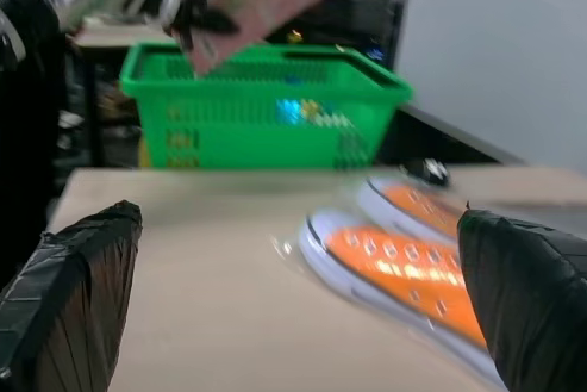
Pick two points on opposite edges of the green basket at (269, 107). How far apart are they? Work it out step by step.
Actual size: about 35.7 cm
Edges: (138, 105), (394, 109)
Apparent size = sqrt((394 - 138)^2 + (109 - 105)^2) = 256 px
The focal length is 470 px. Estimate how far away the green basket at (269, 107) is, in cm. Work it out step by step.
Depth = focal length * actual size / apparent size = 470 * 35.7 / 256 = 65.5 cm
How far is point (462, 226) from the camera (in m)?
0.100
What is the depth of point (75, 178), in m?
0.612
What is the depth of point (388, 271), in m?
0.379
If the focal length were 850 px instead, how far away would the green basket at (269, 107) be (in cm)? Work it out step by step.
Depth = focal length * actual size / apparent size = 850 * 35.7 / 256 = 118.5 cm
